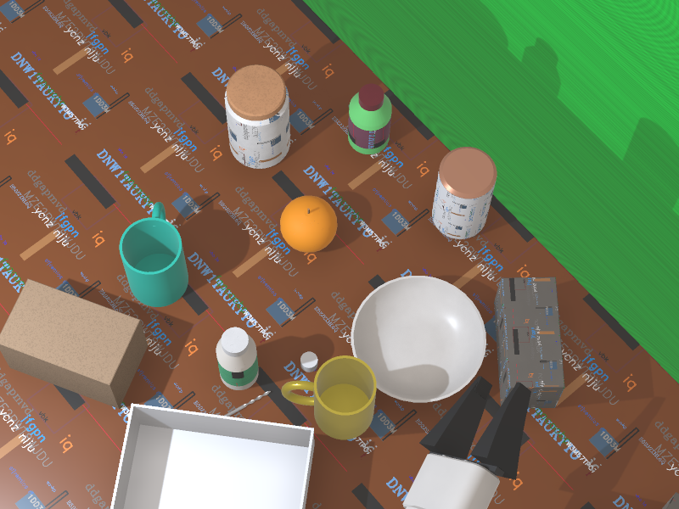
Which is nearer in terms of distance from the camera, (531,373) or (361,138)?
(531,373)

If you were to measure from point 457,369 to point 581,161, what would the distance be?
553mm

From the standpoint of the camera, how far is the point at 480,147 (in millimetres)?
2452

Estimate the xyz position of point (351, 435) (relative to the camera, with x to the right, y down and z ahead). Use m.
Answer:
(0.014, 0.204, 1.722)

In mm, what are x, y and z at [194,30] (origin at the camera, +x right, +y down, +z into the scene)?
(-184, -286, 1944)

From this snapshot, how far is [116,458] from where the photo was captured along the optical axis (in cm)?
172.1

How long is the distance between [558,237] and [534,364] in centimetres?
76.4

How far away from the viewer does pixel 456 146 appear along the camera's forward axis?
8.308ft

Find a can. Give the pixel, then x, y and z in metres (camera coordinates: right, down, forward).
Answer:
[463, 192], at (0.140, -0.069, 1.723)

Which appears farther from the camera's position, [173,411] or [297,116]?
[297,116]

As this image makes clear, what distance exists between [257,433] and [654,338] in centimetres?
89.0

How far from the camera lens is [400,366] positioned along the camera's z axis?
176.5 cm

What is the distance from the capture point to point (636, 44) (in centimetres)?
187.1

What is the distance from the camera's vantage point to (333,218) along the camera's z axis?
1789 mm

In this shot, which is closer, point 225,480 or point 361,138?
point 225,480

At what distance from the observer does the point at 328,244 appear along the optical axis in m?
1.80

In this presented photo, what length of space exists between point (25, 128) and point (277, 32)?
0.34 meters

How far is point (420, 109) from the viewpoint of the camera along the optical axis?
255.8cm
